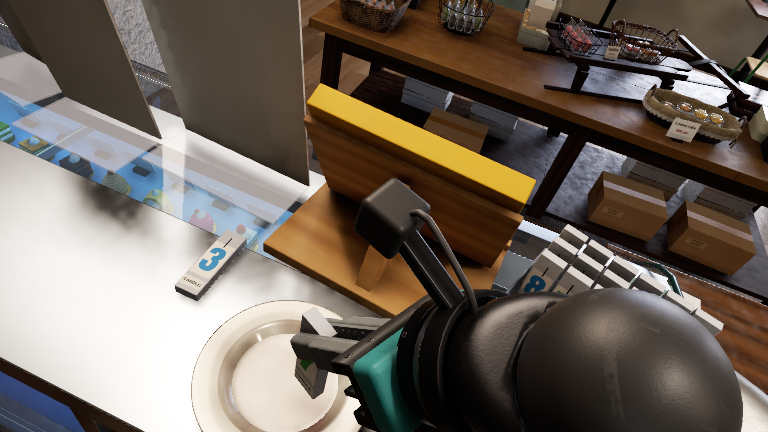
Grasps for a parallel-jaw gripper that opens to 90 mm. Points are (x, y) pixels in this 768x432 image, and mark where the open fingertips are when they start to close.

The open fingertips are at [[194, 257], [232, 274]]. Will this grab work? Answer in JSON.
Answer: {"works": true}

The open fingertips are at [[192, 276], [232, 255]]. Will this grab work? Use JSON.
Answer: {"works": false, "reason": "too_narrow"}

